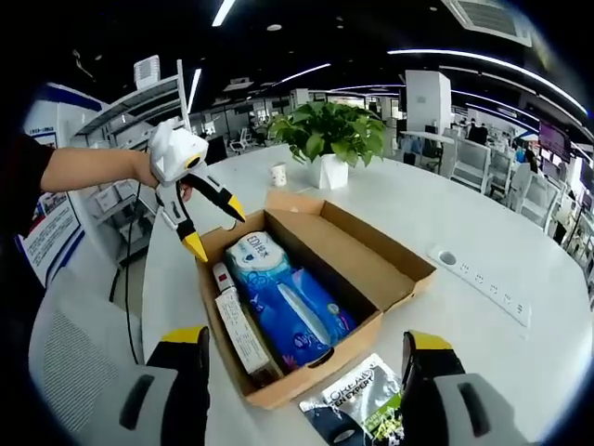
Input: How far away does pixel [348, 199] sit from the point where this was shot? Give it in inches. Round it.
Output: 23 in
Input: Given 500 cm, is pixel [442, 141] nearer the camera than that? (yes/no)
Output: yes
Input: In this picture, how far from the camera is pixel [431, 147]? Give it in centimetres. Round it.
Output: 321 cm
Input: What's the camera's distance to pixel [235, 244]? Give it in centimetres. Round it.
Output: 34 cm
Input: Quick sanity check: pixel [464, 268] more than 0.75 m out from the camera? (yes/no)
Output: no
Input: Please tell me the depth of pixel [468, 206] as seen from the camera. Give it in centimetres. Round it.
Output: 50 cm
